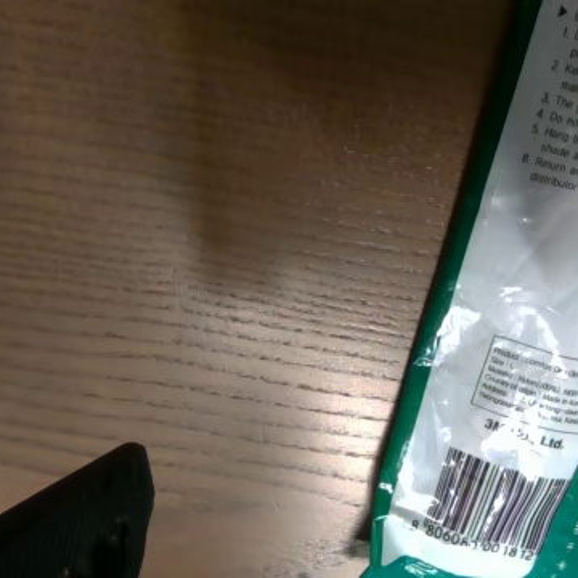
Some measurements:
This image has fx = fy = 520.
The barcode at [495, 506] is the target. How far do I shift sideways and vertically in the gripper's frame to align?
1.6 in right, then 2.2 in down.

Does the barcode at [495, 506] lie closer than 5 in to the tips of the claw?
Yes.

